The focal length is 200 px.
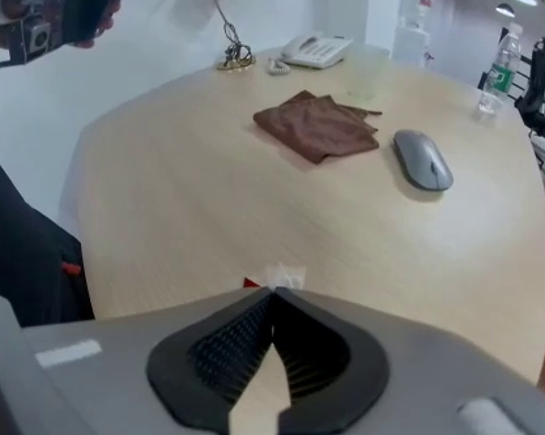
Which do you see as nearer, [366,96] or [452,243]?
[452,243]

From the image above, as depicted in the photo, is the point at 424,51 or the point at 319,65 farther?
the point at 424,51

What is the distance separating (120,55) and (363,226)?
0.781m

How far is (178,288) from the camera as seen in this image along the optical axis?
0.536 feet

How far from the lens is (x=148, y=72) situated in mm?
492

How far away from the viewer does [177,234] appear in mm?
195

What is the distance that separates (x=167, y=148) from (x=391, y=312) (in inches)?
14.23

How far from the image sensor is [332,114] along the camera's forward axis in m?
0.279

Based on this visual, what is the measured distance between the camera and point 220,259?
17.6 centimetres

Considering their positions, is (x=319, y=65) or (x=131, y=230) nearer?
(x=131, y=230)

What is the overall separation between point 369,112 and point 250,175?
24.4 cm

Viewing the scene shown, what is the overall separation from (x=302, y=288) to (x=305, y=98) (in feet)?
1.082

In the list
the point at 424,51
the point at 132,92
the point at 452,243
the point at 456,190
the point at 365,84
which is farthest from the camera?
the point at 424,51

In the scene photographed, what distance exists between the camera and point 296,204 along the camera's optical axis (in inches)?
7.98

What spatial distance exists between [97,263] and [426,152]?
40.8 centimetres

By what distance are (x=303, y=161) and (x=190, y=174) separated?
0.494 ft

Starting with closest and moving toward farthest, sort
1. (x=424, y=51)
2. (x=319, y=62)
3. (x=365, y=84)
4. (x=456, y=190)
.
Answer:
(x=456, y=190), (x=365, y=84), (x=319, y=62), (x=424, y=51)

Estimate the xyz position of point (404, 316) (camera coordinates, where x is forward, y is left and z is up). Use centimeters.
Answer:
(13.1, -10.1, -8.0)

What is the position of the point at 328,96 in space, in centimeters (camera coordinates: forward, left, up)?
(30.6, -10.2, 21.7)

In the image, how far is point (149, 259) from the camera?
181 millimetres

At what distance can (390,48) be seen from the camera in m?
0.985

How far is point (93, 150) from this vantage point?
332mm

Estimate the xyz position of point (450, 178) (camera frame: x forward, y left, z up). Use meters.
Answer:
(0.178, -0.205, 0.040)
